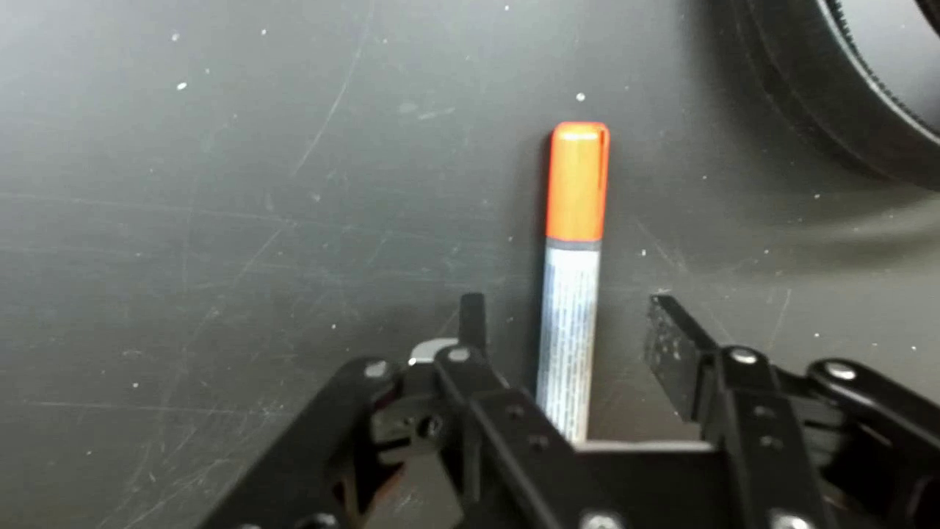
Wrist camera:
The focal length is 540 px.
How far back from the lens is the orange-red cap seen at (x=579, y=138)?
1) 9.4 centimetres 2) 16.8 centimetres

2

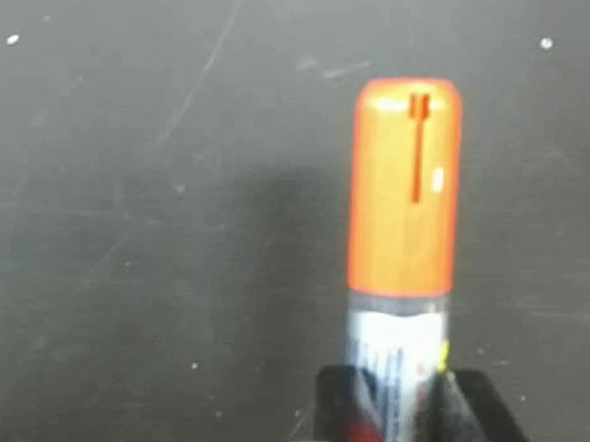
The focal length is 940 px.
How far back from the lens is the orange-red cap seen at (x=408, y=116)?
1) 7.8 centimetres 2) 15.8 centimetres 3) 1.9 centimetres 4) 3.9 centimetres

2

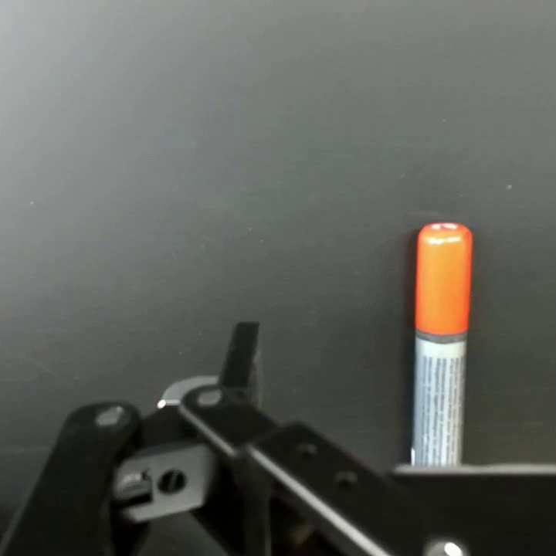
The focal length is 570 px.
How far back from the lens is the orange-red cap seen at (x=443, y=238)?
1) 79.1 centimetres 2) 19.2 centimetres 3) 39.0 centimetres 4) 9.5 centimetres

2

